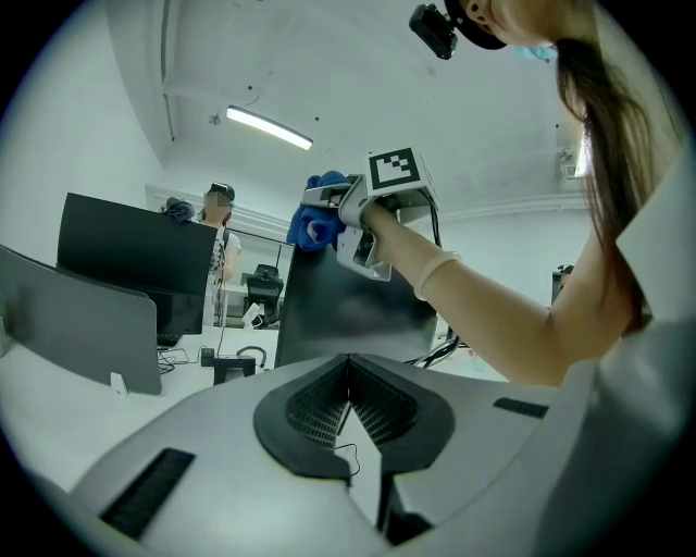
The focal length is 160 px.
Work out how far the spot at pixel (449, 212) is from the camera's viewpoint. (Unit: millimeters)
I'd say 3036mm.
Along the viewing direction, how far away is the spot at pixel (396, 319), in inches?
Approximately 18.8in.
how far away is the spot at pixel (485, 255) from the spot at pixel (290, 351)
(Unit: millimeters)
Around 3627mm, point to point.
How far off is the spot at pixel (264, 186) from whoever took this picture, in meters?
About 2.771m.
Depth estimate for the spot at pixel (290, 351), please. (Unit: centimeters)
About 29.1cm from the camera.
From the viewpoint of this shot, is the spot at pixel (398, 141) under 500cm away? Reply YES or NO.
YES
